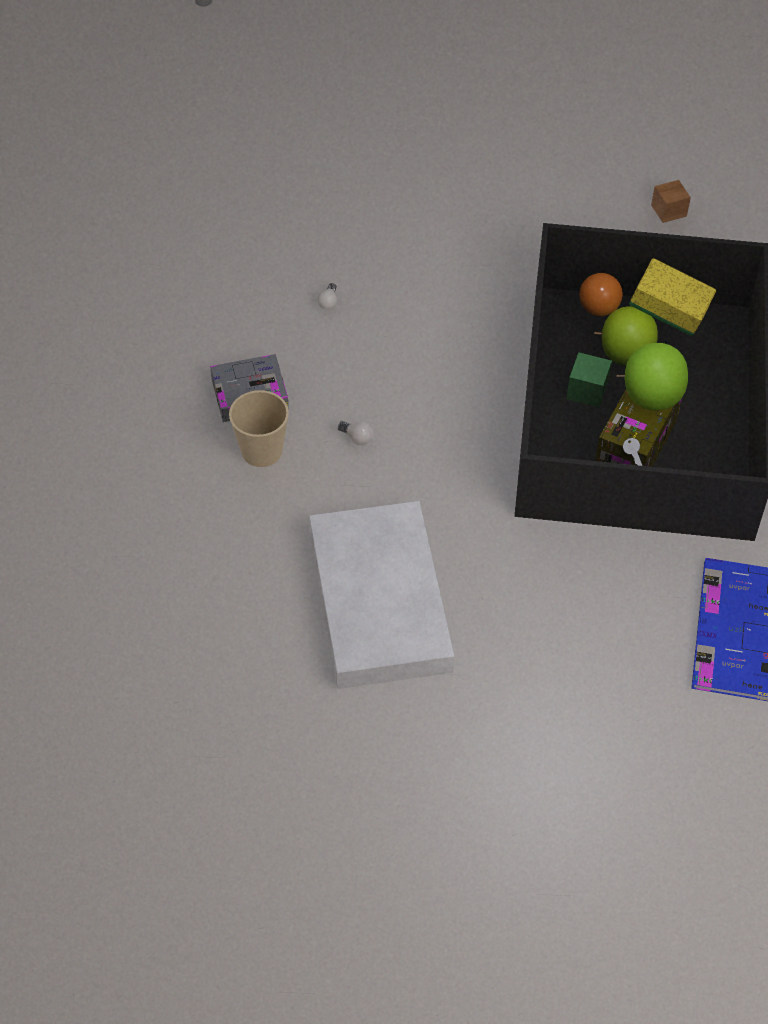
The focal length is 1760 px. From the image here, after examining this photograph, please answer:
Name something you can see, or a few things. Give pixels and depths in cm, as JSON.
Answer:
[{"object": "bulb", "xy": [357, 432], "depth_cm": 224.8}, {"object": "cup", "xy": [259, 426], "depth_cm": 226.3}]

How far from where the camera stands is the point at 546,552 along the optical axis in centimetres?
217.3

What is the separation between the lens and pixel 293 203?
252.9cm

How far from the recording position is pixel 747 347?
93.30 inches

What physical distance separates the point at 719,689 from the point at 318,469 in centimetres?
57.7

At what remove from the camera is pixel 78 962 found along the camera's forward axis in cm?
185.9

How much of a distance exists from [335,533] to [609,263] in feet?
1.857

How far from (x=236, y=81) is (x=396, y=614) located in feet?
3.341

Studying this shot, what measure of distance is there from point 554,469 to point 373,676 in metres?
0.334

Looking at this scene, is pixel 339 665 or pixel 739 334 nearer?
pixel 339 665

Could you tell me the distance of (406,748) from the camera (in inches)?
79.20

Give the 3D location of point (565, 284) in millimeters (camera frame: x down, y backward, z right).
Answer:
(-314, -2421, 250)

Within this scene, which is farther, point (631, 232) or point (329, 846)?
point (631, 232)

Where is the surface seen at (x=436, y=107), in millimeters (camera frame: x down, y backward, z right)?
(-611, -2652, 79)

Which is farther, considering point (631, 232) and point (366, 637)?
point (631, 232)

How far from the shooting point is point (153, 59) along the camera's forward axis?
2.712 meters

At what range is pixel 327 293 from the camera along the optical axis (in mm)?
2390

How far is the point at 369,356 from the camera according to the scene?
2.359m
